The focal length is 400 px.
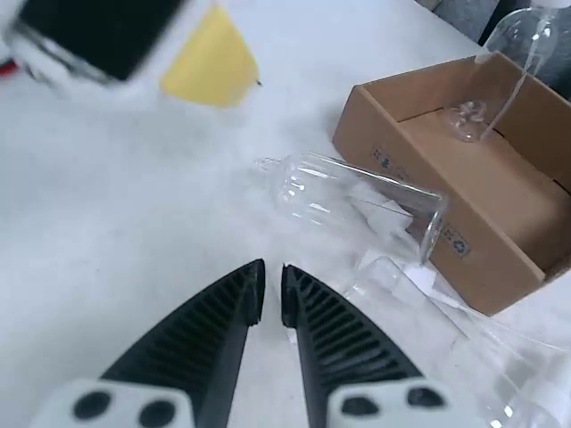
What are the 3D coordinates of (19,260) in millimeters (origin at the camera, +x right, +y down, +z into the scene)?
(-147, 25, 215)

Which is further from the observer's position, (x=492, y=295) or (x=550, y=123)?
(x=550, y=123)

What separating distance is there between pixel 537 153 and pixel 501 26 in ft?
0.350

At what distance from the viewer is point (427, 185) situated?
0.240m

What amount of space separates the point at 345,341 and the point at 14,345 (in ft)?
0.584

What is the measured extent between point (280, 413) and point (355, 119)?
18.5 centimetres

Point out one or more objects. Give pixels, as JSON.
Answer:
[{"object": "topless clear bottle", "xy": [357, 197]}, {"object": "box", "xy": [464, 187]}]

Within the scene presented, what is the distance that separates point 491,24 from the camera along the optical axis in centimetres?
42.8

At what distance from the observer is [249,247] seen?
244 millimetres

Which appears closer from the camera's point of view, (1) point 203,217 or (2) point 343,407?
(2) point 343,407

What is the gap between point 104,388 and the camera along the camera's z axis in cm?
7.4

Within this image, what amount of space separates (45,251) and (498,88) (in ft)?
1.056

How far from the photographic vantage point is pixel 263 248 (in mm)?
245

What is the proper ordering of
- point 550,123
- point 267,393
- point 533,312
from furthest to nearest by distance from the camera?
point 550,123
point 533,312
point 267,393

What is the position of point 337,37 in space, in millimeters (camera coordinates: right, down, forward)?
(43, -176, 399)

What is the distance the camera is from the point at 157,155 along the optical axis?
0.273 metres

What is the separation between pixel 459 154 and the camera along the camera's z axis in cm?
32.1

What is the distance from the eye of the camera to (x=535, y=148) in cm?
32.2
